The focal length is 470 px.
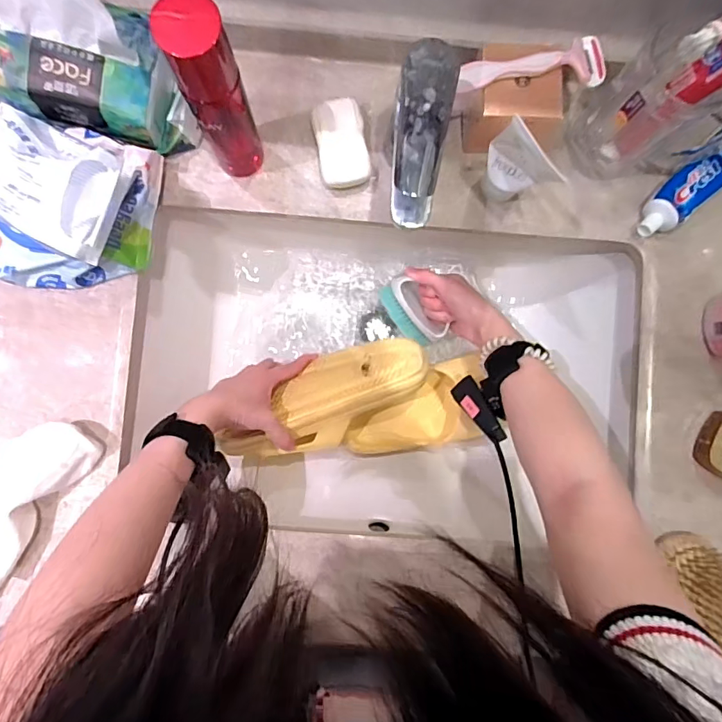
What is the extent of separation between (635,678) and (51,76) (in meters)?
0.559

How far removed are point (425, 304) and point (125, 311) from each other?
13.23 inches

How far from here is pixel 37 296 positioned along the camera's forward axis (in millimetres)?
441

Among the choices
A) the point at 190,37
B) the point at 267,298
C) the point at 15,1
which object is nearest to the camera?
the point at 190,37

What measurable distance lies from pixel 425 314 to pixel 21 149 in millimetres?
431

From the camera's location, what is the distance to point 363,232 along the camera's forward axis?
61.4cm

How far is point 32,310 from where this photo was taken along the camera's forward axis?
44.3 centimetres

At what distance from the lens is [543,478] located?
373 mm

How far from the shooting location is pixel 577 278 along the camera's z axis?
58.0 centimetres

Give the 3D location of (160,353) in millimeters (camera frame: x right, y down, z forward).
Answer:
(-229, -8, 526)

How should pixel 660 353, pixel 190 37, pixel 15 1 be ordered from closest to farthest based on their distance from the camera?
pixel 190 37 < pixel 15 1 < pixel 660 353

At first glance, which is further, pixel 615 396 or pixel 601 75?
pixel 615 396

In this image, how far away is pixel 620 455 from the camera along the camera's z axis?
0.519m

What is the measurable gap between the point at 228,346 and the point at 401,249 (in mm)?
259

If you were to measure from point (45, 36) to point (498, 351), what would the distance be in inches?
19.01

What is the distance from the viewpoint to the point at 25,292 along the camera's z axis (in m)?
0.439

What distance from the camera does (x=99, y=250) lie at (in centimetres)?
38.8

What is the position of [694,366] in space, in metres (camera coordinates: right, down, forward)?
(0.336, 0.005, 0.475)

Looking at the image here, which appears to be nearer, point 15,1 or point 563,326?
point 15,1

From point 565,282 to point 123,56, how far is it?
0.529 metres

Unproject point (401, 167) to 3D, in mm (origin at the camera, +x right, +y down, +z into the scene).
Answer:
(29, -138, 331)

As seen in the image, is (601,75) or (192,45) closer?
(192,45)

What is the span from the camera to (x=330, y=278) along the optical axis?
2.060ft
